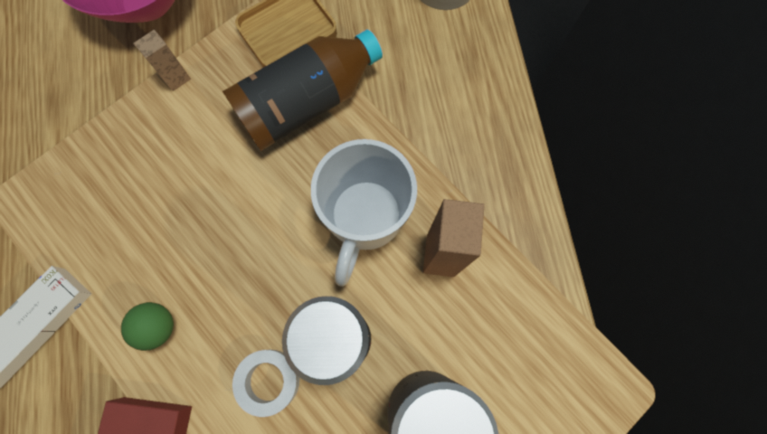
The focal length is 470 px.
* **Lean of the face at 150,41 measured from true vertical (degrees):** 90
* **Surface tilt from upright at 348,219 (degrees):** 90
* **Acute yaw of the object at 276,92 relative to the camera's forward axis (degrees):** 53
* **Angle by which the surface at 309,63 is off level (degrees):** 5
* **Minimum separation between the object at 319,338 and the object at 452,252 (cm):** 6.7
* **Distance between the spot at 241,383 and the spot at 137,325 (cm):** 9.4
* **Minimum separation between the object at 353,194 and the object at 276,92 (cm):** 6.1
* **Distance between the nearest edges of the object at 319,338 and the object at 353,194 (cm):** 1.5
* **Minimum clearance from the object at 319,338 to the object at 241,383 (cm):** 1.8
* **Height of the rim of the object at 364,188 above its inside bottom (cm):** 7.6
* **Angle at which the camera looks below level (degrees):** 75
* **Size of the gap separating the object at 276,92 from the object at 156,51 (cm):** 5.9
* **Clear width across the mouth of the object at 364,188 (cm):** 7.5
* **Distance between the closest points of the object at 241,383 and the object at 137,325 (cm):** 6.4
